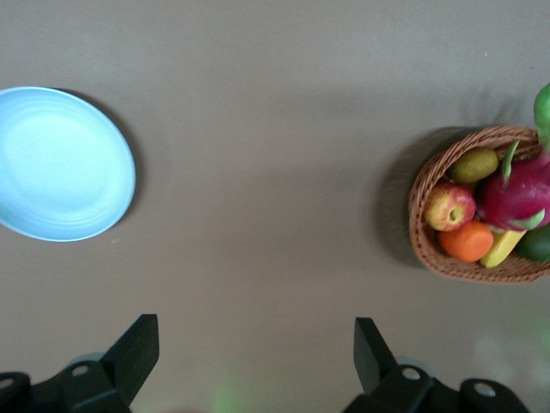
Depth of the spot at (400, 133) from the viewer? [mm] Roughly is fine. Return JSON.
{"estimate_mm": 497}
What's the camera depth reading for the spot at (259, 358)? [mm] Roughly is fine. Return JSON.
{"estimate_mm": 609}
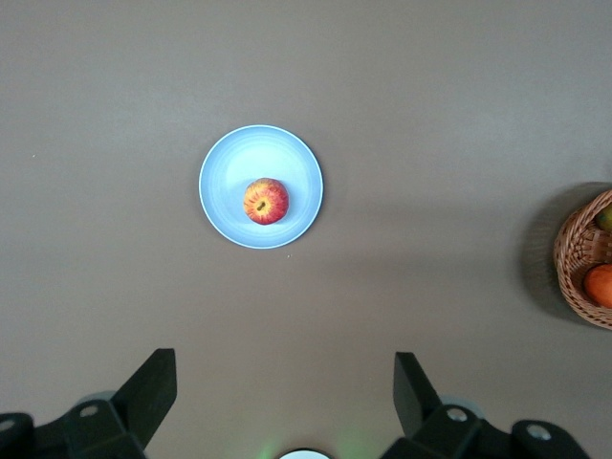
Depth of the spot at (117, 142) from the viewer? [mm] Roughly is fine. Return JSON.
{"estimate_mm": 607}
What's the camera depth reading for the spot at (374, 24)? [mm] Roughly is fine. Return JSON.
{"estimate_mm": 574}
